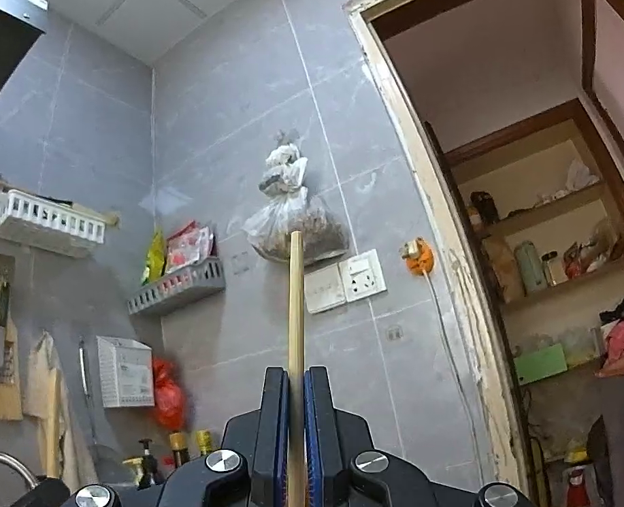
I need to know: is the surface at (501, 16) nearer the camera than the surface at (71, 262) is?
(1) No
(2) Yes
(1)
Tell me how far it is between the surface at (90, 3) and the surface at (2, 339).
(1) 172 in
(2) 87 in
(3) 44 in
(3)
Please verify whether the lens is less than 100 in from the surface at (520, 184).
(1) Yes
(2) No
(1)
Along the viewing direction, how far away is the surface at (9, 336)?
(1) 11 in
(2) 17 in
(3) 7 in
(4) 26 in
(4)
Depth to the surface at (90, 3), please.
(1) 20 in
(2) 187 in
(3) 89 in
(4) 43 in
(4)
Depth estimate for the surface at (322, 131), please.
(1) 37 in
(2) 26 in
(1)
